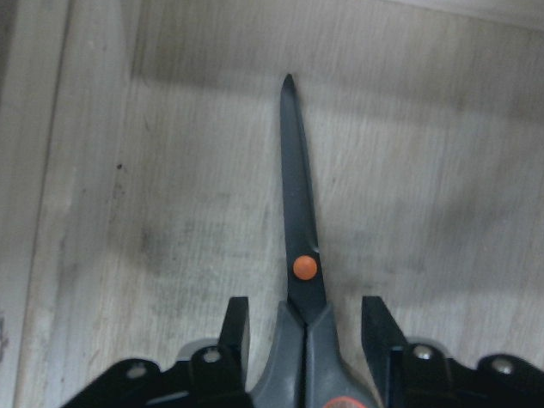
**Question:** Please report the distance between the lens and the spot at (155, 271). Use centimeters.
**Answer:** 16.4

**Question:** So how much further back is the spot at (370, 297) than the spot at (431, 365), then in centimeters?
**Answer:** 4.7

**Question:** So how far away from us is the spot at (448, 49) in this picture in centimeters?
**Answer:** 16.2

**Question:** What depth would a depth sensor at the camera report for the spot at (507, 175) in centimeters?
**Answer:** 16.6

